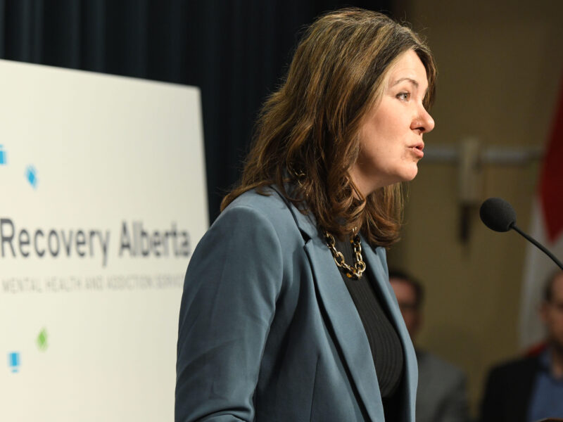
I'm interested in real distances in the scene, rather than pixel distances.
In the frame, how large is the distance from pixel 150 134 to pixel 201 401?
3.21 meters

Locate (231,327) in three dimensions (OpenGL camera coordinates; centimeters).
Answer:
(-8, -19, -275)

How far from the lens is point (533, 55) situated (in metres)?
9.84

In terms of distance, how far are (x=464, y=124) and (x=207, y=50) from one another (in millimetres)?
2209

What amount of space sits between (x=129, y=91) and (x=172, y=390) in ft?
3.43

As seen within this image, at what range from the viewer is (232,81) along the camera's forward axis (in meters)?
9.09

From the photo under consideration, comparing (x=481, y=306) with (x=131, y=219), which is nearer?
(x=131, y=219)

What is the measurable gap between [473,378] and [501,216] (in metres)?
6.63

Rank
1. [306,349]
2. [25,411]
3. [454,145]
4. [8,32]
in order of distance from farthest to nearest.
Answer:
[454,145] > [8,32] > [25,411] > [306,349]

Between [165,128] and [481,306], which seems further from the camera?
[481,306]

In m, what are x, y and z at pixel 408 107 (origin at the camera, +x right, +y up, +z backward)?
(0.25, 0.21, -3.28)

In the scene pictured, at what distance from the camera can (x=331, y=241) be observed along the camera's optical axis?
10.5ft

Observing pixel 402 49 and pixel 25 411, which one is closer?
pixel 402 49

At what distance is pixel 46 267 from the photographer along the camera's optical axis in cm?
492

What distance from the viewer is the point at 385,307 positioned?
11.3ft

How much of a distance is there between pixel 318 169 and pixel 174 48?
17.3 feet

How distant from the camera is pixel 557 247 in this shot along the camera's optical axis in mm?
9219

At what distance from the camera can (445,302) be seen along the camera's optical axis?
34.1 ft

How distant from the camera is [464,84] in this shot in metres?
10.3

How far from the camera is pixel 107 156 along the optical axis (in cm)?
548

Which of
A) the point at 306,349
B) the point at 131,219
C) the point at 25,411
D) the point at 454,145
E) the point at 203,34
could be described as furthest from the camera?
the point at 454,145

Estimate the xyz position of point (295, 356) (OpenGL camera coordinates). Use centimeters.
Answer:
(3, -25, -288)

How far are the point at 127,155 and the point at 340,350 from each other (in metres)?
2.80
